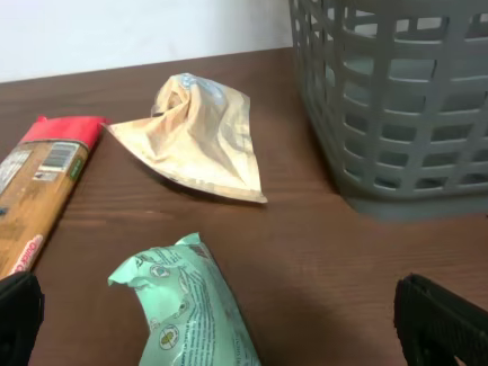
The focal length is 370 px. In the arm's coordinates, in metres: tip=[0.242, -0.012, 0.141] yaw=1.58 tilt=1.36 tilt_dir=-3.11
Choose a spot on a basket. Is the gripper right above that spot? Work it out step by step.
Basket: at (435, 38)
Going straight down, the gripper lands: below the picture
Gap right in the picture: about 0.118 m
Gap up in the picture: about 0.140 m
Picture right, in the arm's axes = (cos(yaw), sin(yaw)) = (cos(1.58), sin(1.58)) = (-0.009, 1.000)
Picture up, in the arm's axes = (-sin(yaw), cos(yaw)) = (-1.000, -0.009)
Move = gap right * picture right + gap up * picture up = 0.118 * (-0.009, 1.000) + 0.140 * (-1.000, -0.009) = (-0.141, 0.117) m
New position = tip + move = (0.242, -0.012) + (-0.141, 0.117) = (0.101, 0.105) m
Length of the move = sqrt((-0.141)^2 + 0.117^2) = 0.183 m
Lined up (within 0.02 m)? 0.183 >= 0.02, so no
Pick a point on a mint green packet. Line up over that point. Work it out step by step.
Mint green packet: at (172, 275)
Going straight down, the gripper lands: below the picture
Gap right in the picture: about -0.039 m
Gap up in the picture: about 0.085 m
Picture right, in the arm's axes = (cos(yaw), sin(yaw)) = (cos(1.58), sin(1.58)) = (-0.009, 1.000)
Picture up, in the arm's axes = (-sin(yaw), cos(yaw)) = (-1.000, -0.009)
Move = gap right * picture right + gap up * picture up = -0.039 * (-0.009, 1.000) + 0.085 * (-1.000, -0.009) = (-0.085, -0.040) m
New position = tip + move = (0.242, -0.012) + (-0.085, -0.040) = (0.157, -0.052) m
Length of the move = sqrt((-0.085)^2 + (-0.040)^2) = 0.094 m
Lined up to begin with (within 0.02 m)? 0.094 >= 0.02, so no
